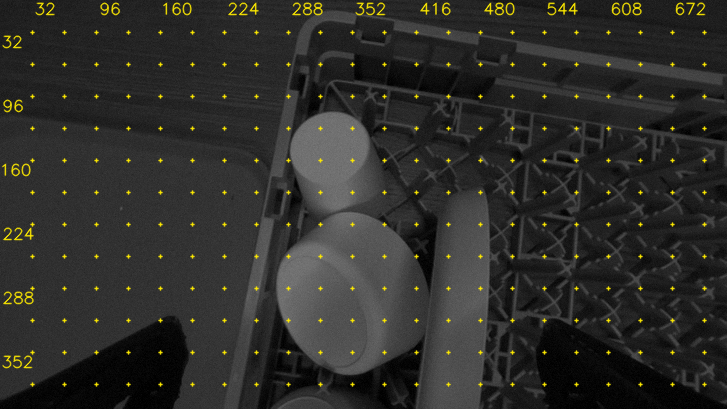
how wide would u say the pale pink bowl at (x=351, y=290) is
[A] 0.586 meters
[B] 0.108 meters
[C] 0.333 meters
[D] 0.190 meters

B

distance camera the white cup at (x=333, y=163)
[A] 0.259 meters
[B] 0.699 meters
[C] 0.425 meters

A

